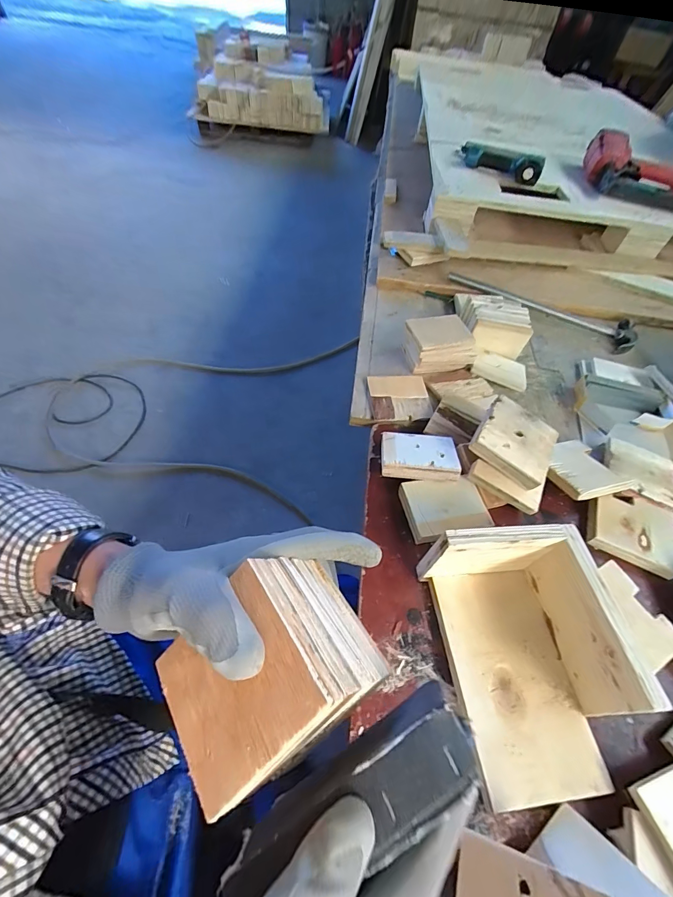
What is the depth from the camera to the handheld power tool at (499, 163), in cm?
86.4
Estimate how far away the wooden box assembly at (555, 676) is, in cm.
30.9
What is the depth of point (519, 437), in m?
0.44
